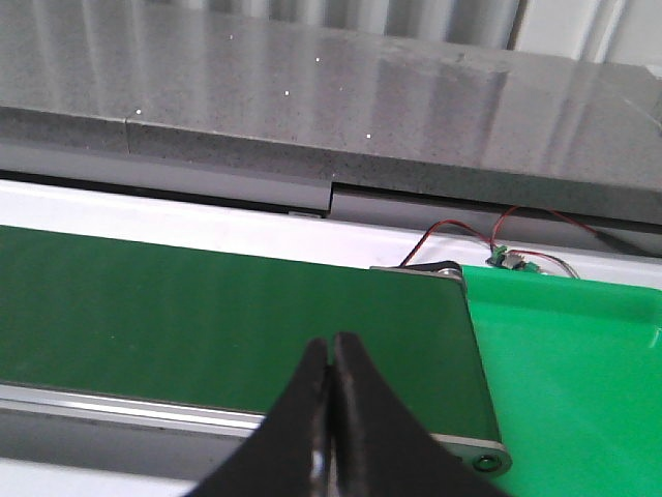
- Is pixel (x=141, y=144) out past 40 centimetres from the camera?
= yes
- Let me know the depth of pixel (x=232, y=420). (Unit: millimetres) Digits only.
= 288
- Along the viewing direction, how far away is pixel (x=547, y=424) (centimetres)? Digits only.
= 38.2
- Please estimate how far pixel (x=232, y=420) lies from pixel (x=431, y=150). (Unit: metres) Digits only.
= 0.381
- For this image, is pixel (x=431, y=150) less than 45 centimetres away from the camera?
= no
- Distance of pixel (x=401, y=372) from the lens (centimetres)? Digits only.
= 32.6
